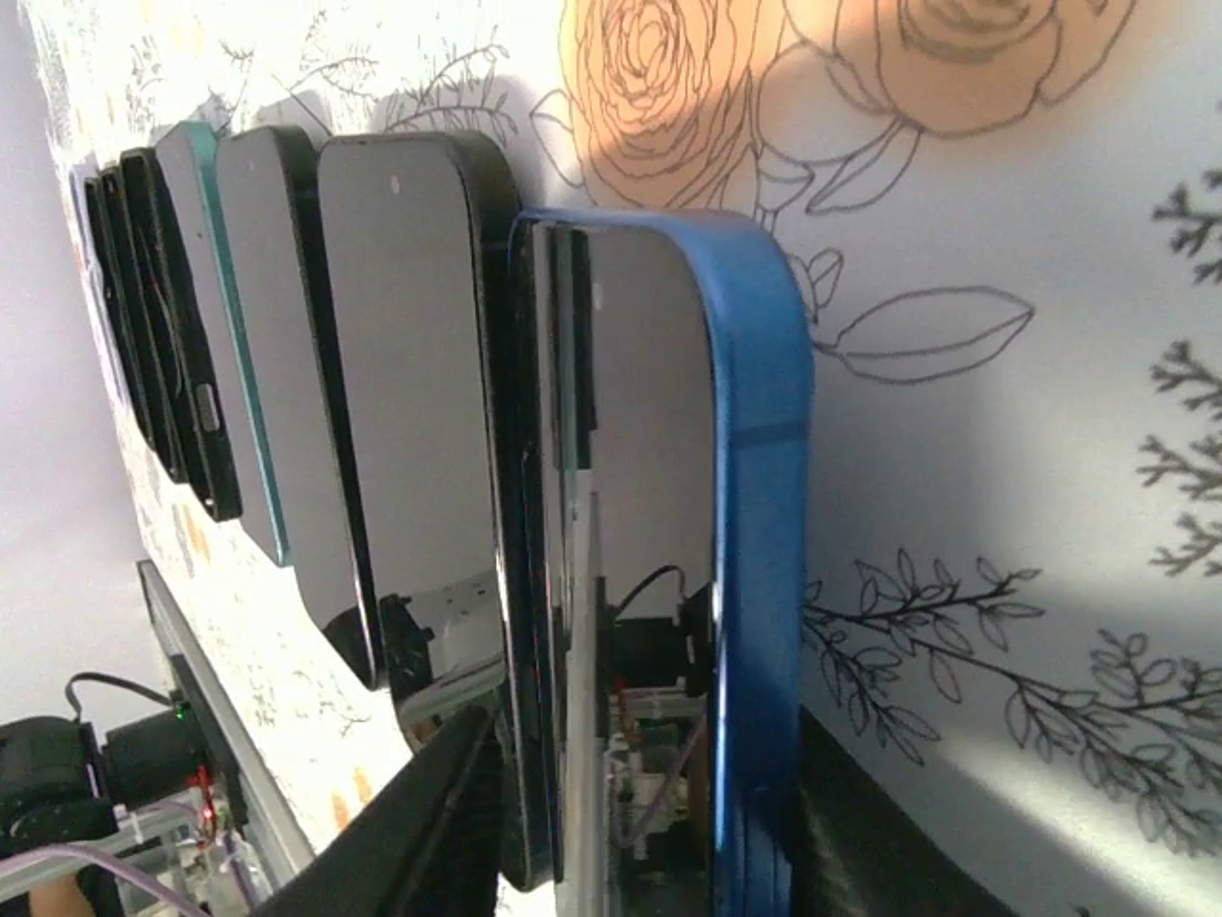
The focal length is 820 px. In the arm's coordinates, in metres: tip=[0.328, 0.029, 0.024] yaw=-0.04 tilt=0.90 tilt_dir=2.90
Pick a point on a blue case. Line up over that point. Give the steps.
Blue case: pixel (762, 371)
Going straight down, the gripper lands at: (638, 757)
Offset right in the image ≈ 0.016 m
Offset up in the image ≈ 0.047 m
Image right, in the arm's axes = (cos(yaw), sin(yaw)) = (cos(-0.04), sin(-0.04)) = (0.999, -0.040)
Image up, in the arm's axes = (-sin(yaw), cos(yaw)) = (0.040, 0.999)
Move = offset right · image right + offset up · image up = 0.016 · (0.999, -0.040) + 0.047 · (0.040, 0.999) = (0.018, 0.046) m
Target = tip + move = (0.328, 0.029) + (0.018, 0.046) = (0.346, 0.075) m
Length of the move = √(0.018² + 0.046²) = 0.049 m
Lined up to begin with (within 0.02 m)? 0.049 ≥ 0.02, so no
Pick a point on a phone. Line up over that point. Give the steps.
Phone: pixel (266, 157)
Going straight down, the gripper lands at: (638, 757)
Offset right in the image ≈ -0.142 m
Offset up in the image ≈ 0.075 m
Image right, in the arm's axes = (cos(yaw), sin(yaw)) = (cos(-0.04), sin(-0.04)) = (0.999, -0.040)
Image up, in the arm's axes = (-sin(yaw), cos(yaw)) = (0.040, 0.999)
Move = offset right · image right + offset up · image up = -0.142 · (0.999, -0.040) + 0.075 · (0.040, 0.999) = (-0.139, 0.081) m
Target = tip + move = (0.328, 0.029) + (-0.139, 0.081) = (0.189, 0.110) m
Length of the move = √((-0.139)² + 0.081²) = 0.161 m
Lined up to begin with (within 0.02 m)? 0.161 ≥ 0.02, so no
